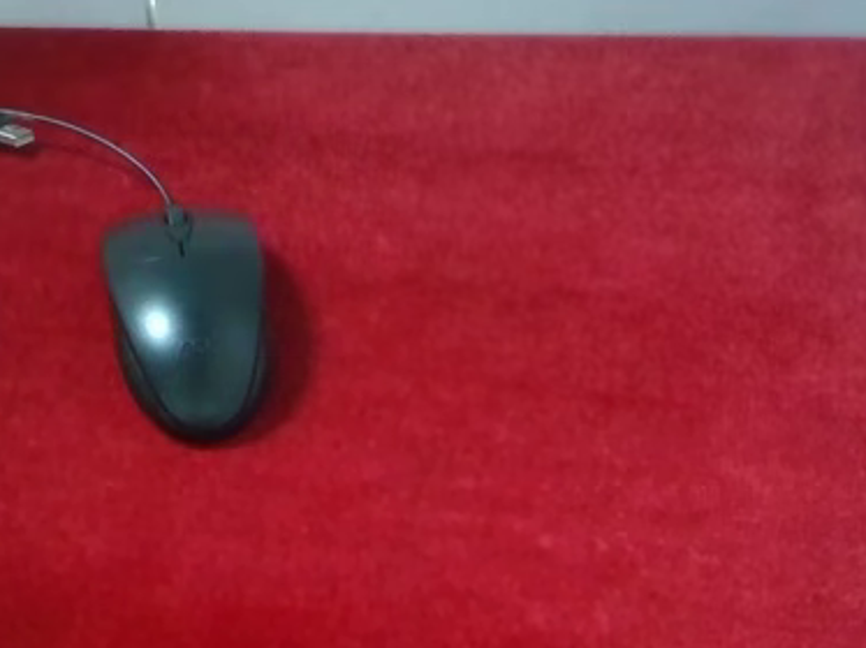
(1) From where this photo was taken, how far away is the mouse located at column 191, row 320? Report lengths in cm. Digits only.
Solution: 47.5
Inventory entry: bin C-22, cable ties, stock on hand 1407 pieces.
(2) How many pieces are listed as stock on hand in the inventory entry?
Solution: 1407 pieces
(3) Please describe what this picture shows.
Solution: A dark computer mouse with a thin cable lies on a red cloth-like surface, with a USB plug at the left edge and a pale strip along the top.
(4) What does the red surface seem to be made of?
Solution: Soft fabric, like felt or velvet
(5) open gripper how much for the mouse located at column 191, row 320? Report lengths in cm. Digits only.
Solution: 5.0
